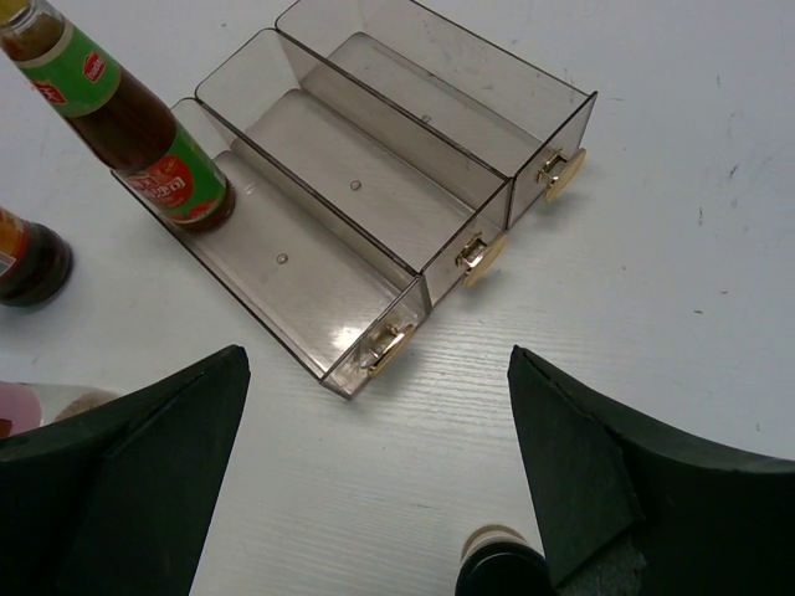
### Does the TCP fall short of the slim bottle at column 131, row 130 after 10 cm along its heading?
Yes

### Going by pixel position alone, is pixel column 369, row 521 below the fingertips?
Yes

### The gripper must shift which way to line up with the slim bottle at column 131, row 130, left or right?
left

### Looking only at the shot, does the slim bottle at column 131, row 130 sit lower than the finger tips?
No

